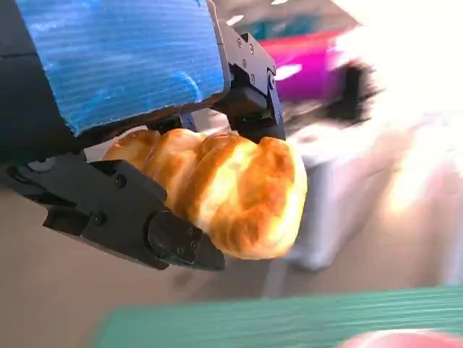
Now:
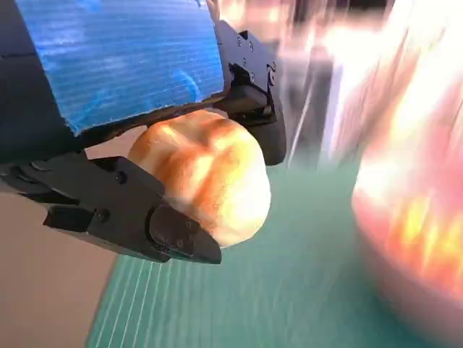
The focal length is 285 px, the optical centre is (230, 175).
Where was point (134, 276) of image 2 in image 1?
out of view
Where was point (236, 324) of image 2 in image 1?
out of view
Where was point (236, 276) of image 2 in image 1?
out of view
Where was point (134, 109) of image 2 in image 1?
on the gripper
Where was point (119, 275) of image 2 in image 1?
out of view
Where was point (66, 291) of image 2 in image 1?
out of view
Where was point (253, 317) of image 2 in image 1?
out of view
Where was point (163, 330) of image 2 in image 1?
out of view
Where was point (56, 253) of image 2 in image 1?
out of view
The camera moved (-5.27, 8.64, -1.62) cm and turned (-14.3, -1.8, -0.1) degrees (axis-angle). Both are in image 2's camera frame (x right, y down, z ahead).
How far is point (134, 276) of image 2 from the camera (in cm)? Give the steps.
Match in image 1: out of view, so can't triangulate
Depth ≈ 29.5 cm
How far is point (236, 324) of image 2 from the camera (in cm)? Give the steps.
Match in image 1: out of view, so can't triangulate
Depth ≈ 24.9 cm
